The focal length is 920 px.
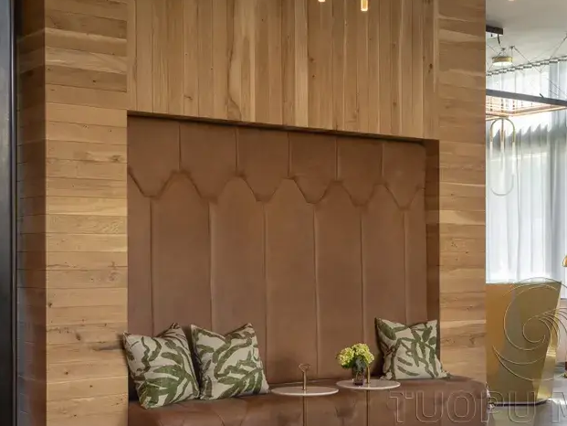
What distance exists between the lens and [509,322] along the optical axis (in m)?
8.21

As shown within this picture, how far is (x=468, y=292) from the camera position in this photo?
24.0 feet

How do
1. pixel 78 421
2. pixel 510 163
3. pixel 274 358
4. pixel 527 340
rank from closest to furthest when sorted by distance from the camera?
pixel 78 421, pixel 274 358, pixel 527 340, pixel 510 163

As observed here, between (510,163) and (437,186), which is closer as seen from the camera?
(437,186)

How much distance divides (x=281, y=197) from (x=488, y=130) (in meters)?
6.61

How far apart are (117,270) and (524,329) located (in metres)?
4.18

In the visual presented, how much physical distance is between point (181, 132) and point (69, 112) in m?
0.87

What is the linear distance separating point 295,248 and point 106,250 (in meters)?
1.57

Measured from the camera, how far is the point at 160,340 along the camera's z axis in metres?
5.64

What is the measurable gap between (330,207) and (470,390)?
1.65 metres

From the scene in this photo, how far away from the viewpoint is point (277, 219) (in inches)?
256

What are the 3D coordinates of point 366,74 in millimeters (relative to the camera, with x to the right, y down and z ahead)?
(607, -1011, 6744)

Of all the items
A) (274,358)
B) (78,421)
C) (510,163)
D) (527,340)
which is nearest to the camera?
(78,421)

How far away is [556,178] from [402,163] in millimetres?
5119

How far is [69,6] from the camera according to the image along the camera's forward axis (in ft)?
17.7

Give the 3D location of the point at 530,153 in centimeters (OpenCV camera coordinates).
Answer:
(319, -77, 1198)

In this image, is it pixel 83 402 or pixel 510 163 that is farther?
pixel 510 163

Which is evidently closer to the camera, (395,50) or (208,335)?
(208,335)

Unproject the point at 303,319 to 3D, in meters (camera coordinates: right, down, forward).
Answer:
(0.14, 0.75, 6.56)

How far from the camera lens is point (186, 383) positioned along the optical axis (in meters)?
5.63

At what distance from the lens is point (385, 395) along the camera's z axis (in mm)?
6226

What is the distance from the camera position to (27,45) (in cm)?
546

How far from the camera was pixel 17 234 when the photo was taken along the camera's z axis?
5.48m
